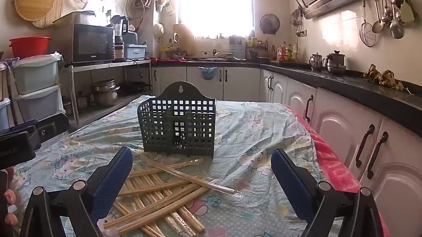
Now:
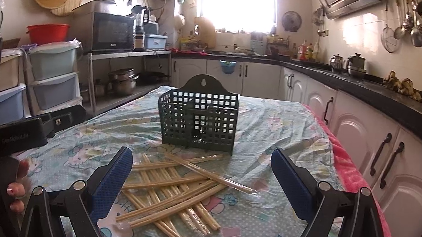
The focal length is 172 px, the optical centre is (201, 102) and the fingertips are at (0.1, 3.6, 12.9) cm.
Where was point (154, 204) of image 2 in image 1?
[139, 210]
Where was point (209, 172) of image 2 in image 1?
[191, 176]
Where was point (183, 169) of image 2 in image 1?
[166, 175]
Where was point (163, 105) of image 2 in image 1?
[143, 114]
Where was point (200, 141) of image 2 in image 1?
[181, 147]
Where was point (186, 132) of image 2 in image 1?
[167, 139]
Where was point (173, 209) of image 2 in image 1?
[158, 213]
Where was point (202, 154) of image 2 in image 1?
[184, 159]
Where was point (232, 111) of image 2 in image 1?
[210, 116]
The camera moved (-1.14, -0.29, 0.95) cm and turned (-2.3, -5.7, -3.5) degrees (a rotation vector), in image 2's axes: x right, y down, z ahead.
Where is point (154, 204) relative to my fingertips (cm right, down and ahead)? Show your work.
In image 1: (139, 210)
Lens distortion: too large to triangulate
Estimated depth ~ 21.1 cm
Right of the camera ~ -6.9 cm
Down from the camera ~ 14.9 cm
Offset = (right, down, depth) - fingertips = (-6.9, 14.9, 21.1) - (0.1, 3.6, 12.9) = (-7.0, 11.3, 8.2) cm
If I closed now, would that point be between the fingertips? no
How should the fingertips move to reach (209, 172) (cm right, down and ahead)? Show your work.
In image 1: (191, 176)
Lens distortion: small
With the camera's turn undone = (191, 176) rotated by (2.3, 5.7, 3.5) degrees = (204, 168)
Shift in x = 204 - 209 = -5 px, too small to triangulate
Estimated depth ~ 28.9 cm
Right of the camera ~ 1.4 cm
Down from the camera ~ 12.6 cm
Offset = (right, down, depth) - fingertips = (1.4, 12.6, 28.9) - (0.1, 3.6, 12.9) = (1.3, 9.0, 16.0) cm
If I closed now, would that point be between the fingertips? no
